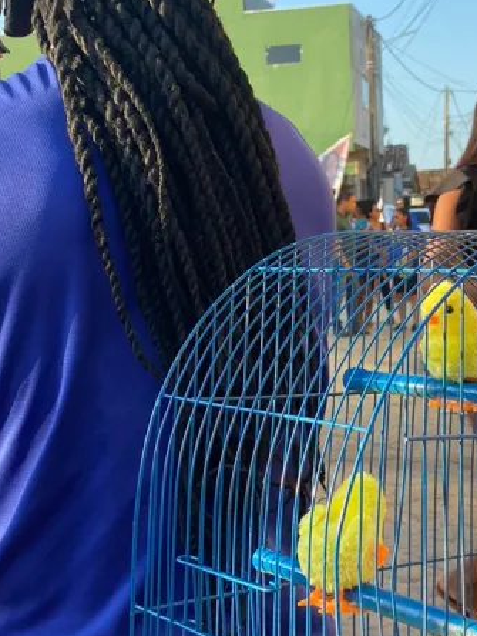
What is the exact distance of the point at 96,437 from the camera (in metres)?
1.22

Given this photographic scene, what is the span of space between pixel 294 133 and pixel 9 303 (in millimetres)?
507

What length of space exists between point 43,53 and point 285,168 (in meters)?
0.33

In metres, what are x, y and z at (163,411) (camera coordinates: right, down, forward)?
(-0.08, 0.10, 1.20)

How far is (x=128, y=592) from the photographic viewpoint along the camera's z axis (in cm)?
121

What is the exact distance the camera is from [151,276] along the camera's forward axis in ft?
4.00

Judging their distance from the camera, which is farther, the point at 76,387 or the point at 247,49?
the point at 247,49

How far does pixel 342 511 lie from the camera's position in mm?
1008

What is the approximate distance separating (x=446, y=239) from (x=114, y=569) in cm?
51

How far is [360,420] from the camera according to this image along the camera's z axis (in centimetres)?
109

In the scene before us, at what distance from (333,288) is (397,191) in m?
45.9

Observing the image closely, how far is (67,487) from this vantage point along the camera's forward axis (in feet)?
4.03

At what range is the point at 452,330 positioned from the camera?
1.27m

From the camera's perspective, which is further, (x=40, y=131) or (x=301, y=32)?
(x=301, y=32)

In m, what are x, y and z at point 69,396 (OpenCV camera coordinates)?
(-0.18, 0.08, 1.21)

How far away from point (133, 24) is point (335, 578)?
64 cm

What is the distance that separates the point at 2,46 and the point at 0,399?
626 millimetres

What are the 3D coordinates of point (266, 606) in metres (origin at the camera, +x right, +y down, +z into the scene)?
(0.03, 0.30, 1.22)

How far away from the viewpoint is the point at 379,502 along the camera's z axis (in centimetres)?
108

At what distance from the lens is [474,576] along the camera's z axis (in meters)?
1.41

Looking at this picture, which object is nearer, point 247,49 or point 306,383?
point 306,383
